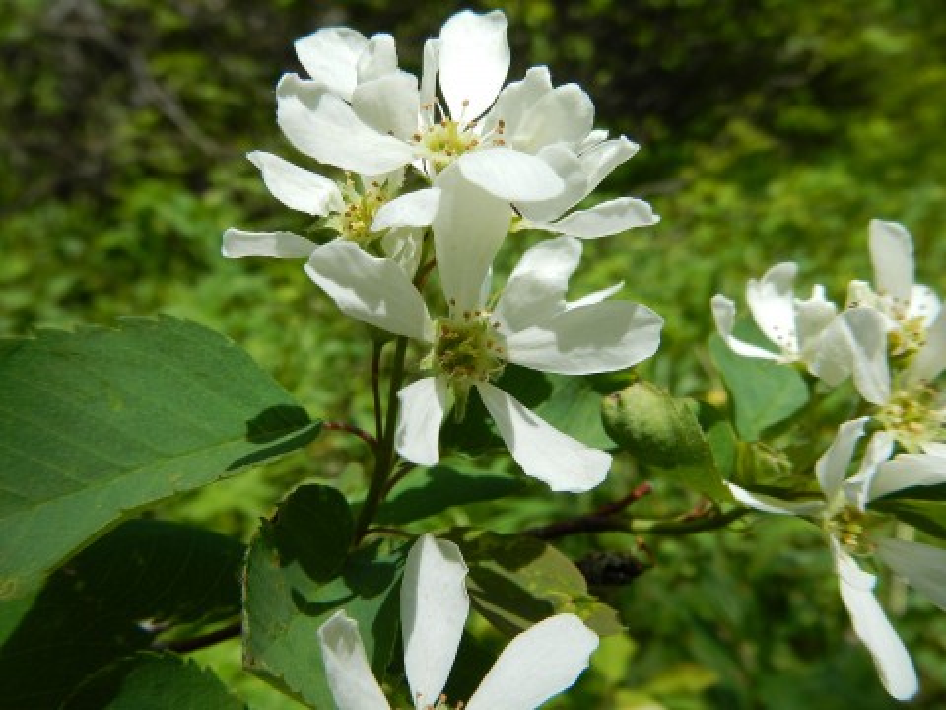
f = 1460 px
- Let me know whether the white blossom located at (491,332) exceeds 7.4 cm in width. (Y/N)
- N.
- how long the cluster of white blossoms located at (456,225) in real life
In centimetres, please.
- 5.1 cm.
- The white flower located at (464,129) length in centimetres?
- 3.5 cm.
